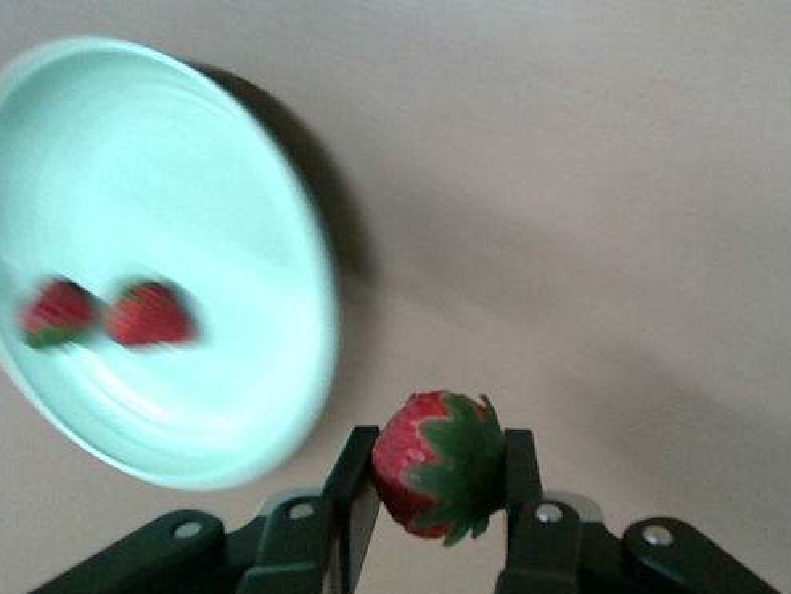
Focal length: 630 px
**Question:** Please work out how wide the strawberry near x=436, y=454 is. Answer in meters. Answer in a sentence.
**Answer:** The width across the strawberry near x=436, y=454 works out to 0.029 metres.

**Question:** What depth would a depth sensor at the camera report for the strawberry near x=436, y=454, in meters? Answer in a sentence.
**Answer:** The z-distance from the camera to the strawberry near x=436, y=454 is 0.133 metres.

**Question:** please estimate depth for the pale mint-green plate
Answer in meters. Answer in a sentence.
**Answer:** As far as I can tell, the pale mint-green plate is 0.284 metres from the camera.

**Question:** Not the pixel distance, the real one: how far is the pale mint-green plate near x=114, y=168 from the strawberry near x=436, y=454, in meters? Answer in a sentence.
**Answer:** The segment joining the pale mint-green plate near x=114, y=168 and the strawberry near x=436, y=454 has a length of 0.233 metres.

